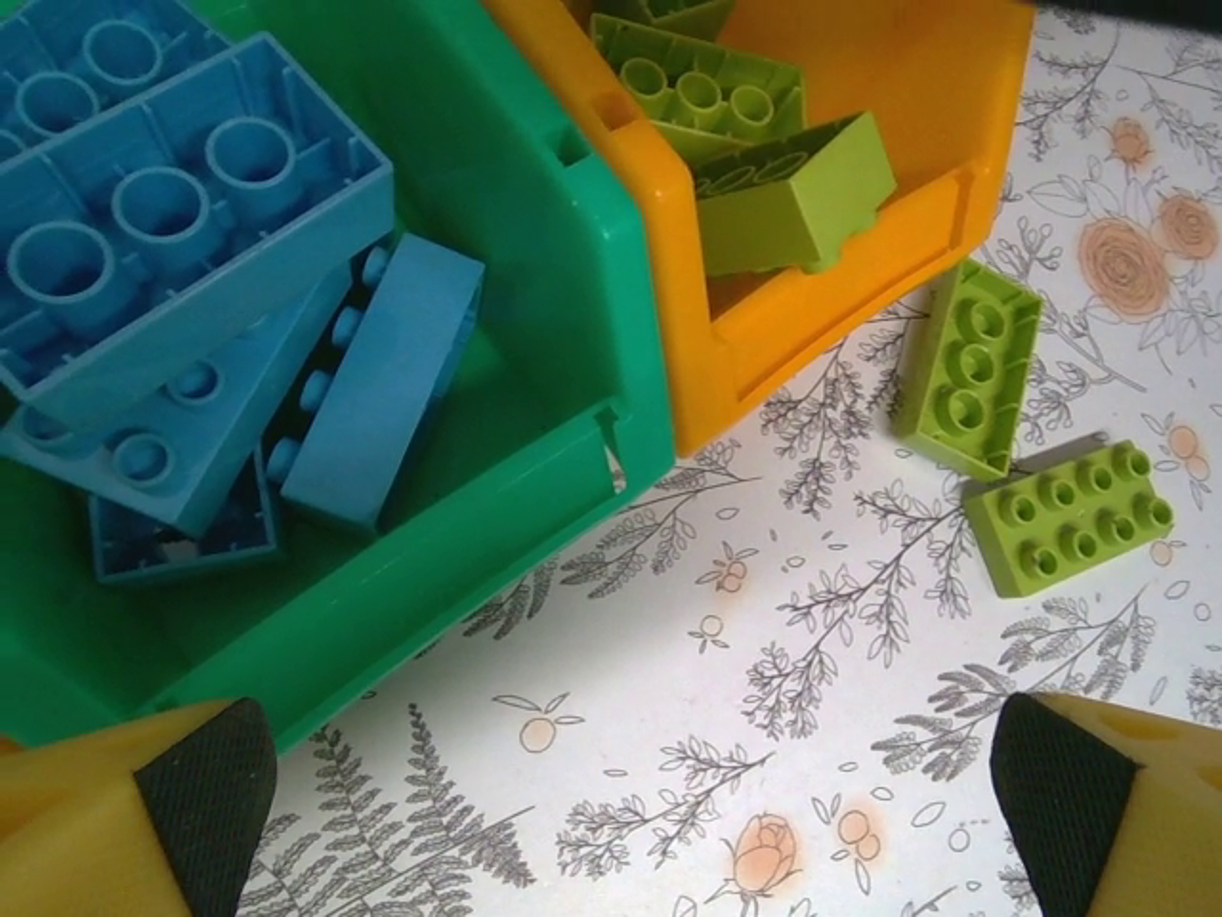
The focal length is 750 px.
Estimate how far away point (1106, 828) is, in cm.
7.3
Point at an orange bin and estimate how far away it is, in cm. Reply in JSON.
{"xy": [936, 67], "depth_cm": 18.7}
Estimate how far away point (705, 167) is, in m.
0.196
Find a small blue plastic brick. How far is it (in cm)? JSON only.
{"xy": [401, 348], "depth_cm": 15.6}
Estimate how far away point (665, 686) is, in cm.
18.9
